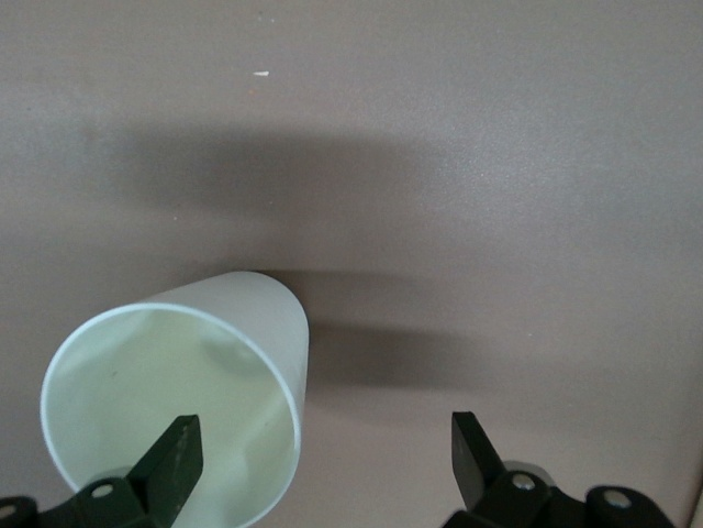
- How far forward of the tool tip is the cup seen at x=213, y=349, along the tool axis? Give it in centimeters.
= 4.1
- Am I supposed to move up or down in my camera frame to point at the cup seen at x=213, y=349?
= up
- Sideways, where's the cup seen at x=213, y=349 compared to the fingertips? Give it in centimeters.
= left: 5.6
